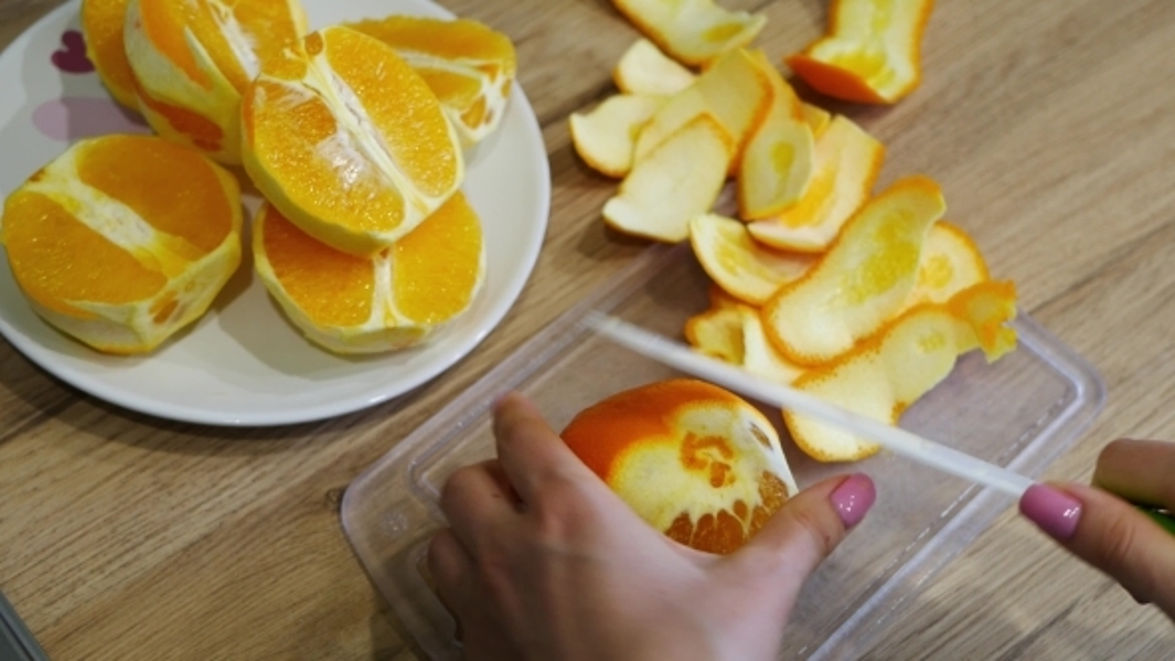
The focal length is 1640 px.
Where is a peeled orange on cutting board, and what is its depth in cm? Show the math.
Pixel: (688, 460)
Edge pixels: (578, 415), (783, 502)
Span in the image = √((783 − 578)² + (502 − 415)²) = 223 px
Real span ≈ 7.2 cm
Distance = focal length × real span / span in the image = 1640 × 7.2 / 223 = 53.0 cm
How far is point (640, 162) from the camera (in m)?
0.672
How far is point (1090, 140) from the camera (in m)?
0.702
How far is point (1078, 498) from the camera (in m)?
0.473
